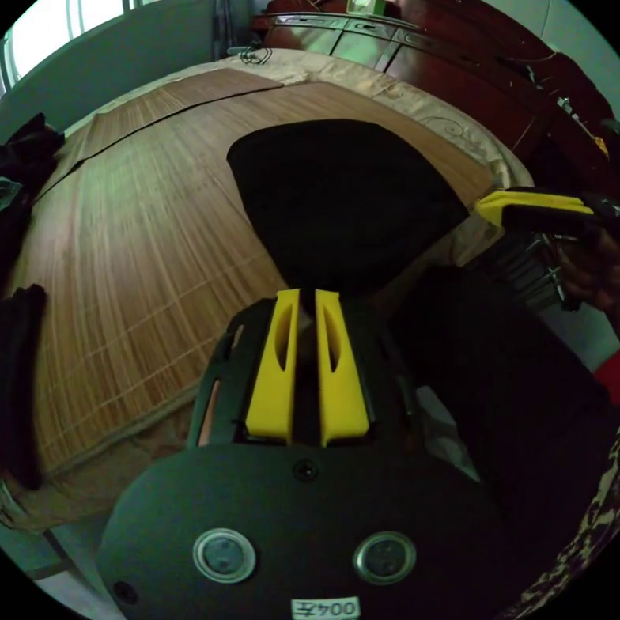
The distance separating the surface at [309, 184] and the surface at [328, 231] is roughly 9.2 centimetres.
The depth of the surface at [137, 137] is 39.9 centimetres.
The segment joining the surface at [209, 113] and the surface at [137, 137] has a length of 22.6 centimetres.
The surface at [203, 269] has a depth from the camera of 26.4 centimetres.
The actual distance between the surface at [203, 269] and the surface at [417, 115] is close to 81.3 centimetres.
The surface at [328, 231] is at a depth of 27.3 centimetres.
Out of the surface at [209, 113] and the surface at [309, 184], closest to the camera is the surface at [309, 184].
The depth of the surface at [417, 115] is 51.5 centimetres.
